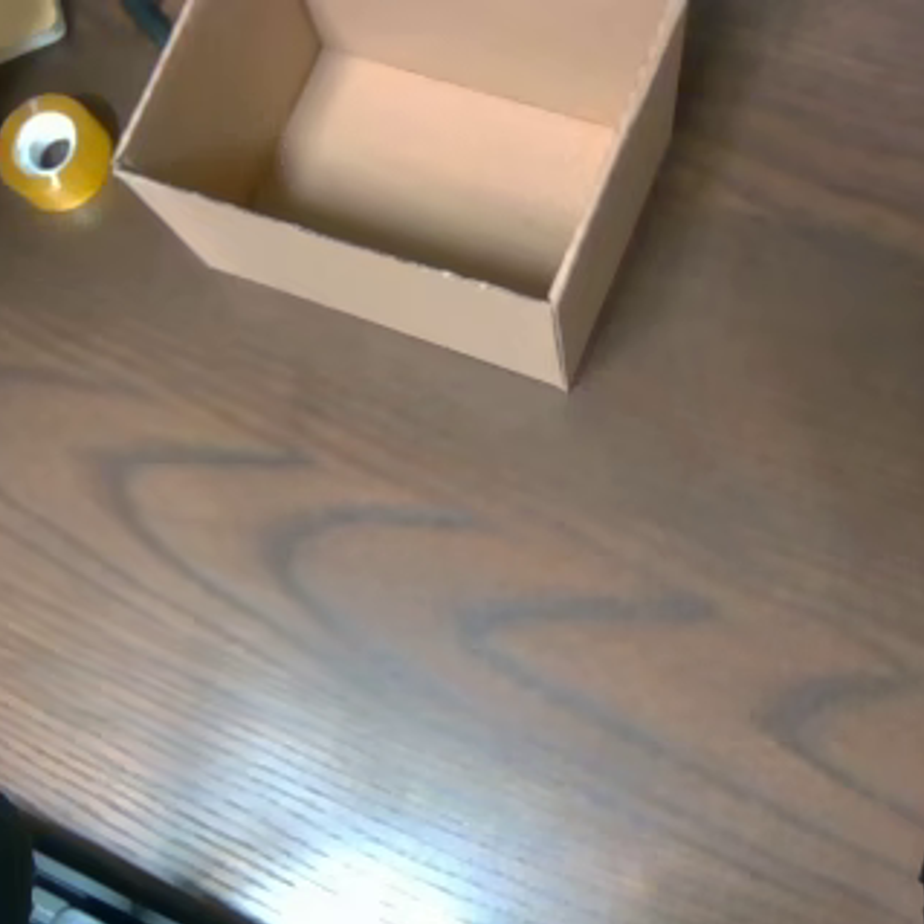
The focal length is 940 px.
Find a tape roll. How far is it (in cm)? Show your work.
Location: (50, 143)
Edges: (13, 113), (93, 193)
Size in pixels = sqrt((93 - 13)^2 + (193 - 113)^2) = 113 px
True size ≈ 5.9 cm
Distance from the camera = focal length * true size / size in pixels = 940 * 5.9 / 113 = 49.1 cm
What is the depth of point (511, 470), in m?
0.430
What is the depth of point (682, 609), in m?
0.408
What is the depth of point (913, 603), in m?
0.394
